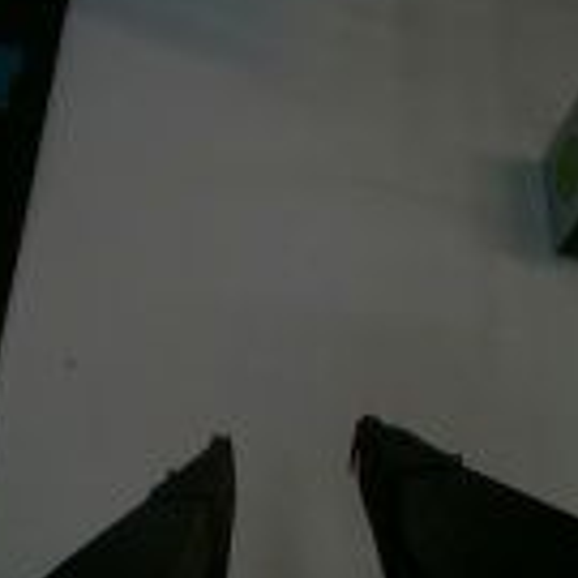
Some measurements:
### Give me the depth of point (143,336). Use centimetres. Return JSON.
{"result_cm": 22.8}

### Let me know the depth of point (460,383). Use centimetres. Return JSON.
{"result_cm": 24.0}

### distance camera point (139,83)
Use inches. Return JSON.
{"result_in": 10.6}

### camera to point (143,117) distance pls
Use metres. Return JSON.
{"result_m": 0.263}

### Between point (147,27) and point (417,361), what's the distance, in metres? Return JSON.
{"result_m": 0.152}

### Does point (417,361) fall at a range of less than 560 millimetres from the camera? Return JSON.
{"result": true}

